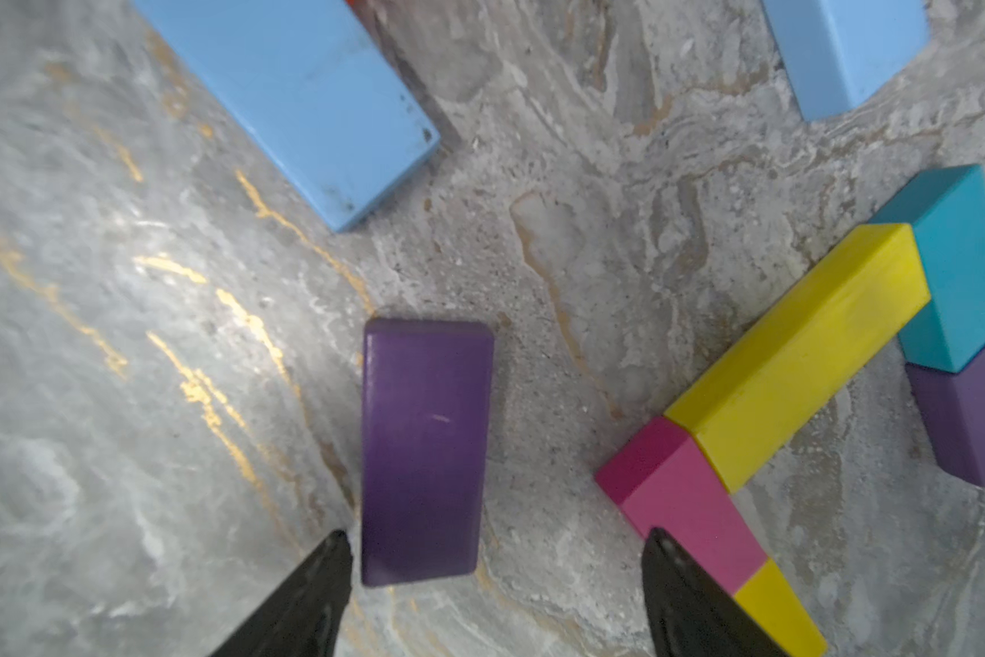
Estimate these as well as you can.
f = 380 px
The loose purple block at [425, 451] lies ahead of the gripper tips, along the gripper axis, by 0.9 centimeters.
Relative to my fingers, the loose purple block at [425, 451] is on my left.
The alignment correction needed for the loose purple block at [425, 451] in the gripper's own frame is 2.0 centimeters to the left and 2.3 centimeters up.
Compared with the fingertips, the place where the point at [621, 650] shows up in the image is lower.
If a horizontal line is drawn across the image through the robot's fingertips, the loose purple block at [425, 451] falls above it.
